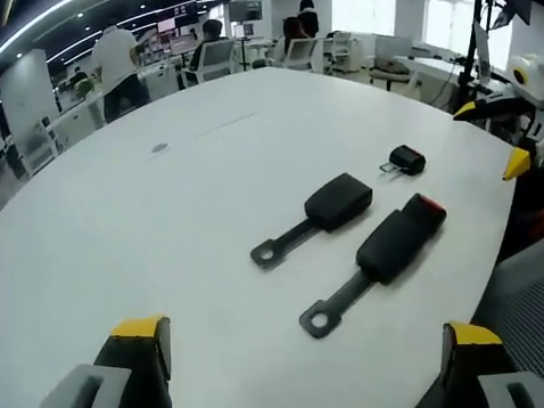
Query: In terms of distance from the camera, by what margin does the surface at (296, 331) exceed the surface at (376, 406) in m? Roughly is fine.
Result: 0.06 m
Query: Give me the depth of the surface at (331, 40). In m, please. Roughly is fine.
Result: 3.08 m
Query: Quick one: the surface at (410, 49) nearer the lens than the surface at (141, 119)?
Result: no
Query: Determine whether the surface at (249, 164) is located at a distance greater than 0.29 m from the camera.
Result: yes
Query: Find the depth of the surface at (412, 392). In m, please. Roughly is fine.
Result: 0.12 m
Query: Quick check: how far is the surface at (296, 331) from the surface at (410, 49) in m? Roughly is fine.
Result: 4.14 m
